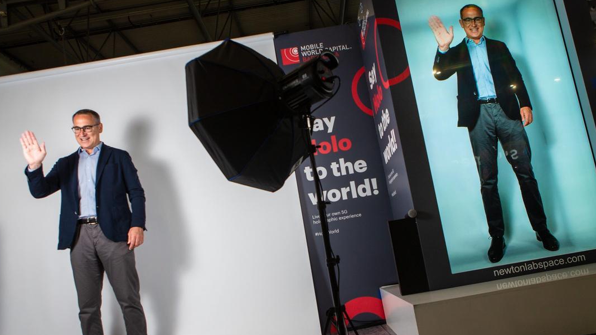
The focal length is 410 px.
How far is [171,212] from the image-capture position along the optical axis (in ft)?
10.3

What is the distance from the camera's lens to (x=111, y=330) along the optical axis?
2950 millimetres

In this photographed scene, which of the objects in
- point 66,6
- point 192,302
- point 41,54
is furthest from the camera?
point 41,54

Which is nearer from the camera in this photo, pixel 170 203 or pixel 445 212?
pixel 445 212

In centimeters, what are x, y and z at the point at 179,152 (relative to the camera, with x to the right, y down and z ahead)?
(-94, -12, 321)

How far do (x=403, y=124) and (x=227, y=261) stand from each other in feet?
5.39

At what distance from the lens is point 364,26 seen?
3048 millimetres

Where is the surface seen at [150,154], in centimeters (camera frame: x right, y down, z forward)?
(-116, -10, 320)

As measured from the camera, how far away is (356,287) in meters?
3.13

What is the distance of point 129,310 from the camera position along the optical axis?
2.43 m

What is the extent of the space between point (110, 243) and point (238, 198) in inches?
39.2

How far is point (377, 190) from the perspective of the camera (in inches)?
129

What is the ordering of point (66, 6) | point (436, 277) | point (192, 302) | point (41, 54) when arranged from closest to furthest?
point (436, 277) → point (192, 302) → point (66, 6) → point (41, 54)

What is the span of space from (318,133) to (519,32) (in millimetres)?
1568

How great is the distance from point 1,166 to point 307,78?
2.88 metres

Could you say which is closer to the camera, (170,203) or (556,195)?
(556,195)

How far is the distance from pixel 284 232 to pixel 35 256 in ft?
6.22

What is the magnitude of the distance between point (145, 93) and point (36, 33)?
3.94m

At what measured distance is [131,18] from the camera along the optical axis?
6365mm

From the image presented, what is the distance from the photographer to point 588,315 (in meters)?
1.89

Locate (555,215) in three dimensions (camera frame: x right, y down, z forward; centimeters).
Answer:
(153, 29, 240)

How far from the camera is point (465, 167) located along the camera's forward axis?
2.43m
